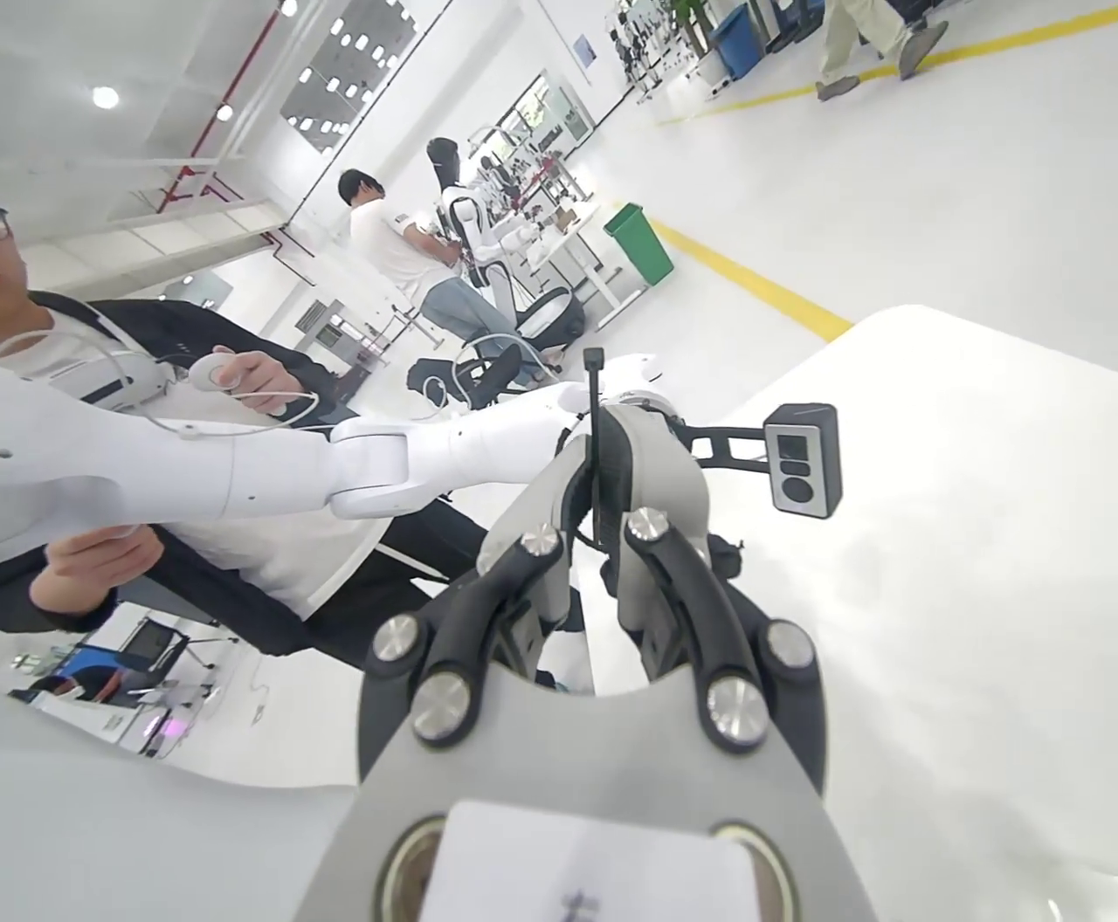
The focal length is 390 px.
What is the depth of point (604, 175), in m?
5.868
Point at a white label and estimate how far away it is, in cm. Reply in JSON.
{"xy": [595, 861], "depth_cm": 4.7}
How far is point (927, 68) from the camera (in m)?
2.149
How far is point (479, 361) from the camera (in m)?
2.624
